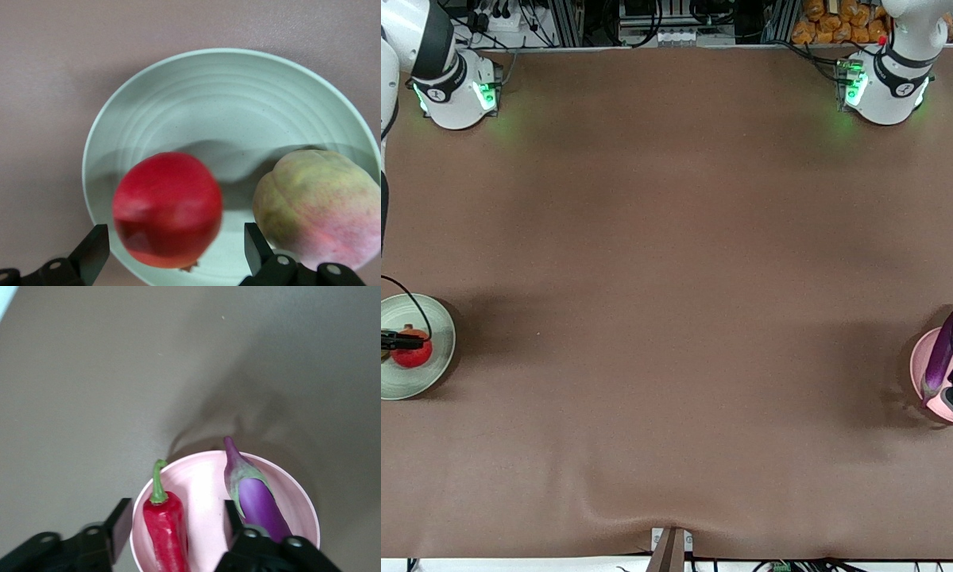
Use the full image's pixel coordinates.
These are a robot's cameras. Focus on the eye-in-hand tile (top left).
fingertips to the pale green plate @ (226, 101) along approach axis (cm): 2
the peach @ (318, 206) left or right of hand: right
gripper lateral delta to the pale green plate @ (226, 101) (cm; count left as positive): -4
